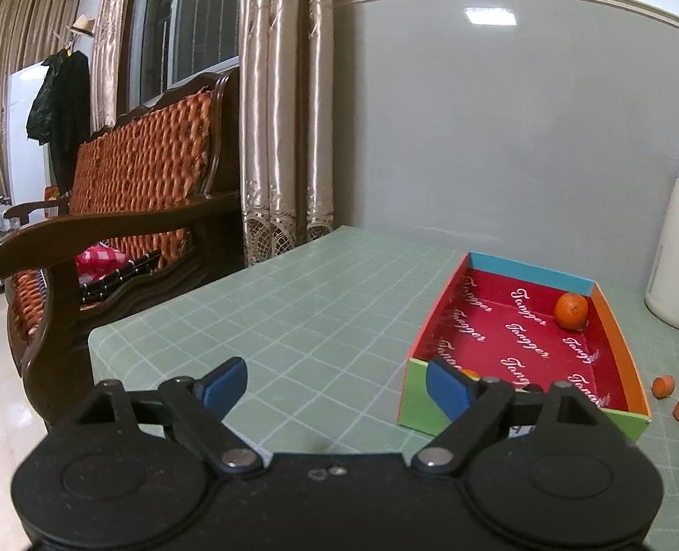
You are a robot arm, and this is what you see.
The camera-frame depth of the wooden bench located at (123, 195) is 96.8 cm.
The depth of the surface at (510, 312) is 34.7 cm.
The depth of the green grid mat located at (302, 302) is 37.6 cm.
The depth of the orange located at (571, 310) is 29.4 cm.
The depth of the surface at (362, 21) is 56.7 cm.
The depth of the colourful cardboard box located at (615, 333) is 21.0 cm.
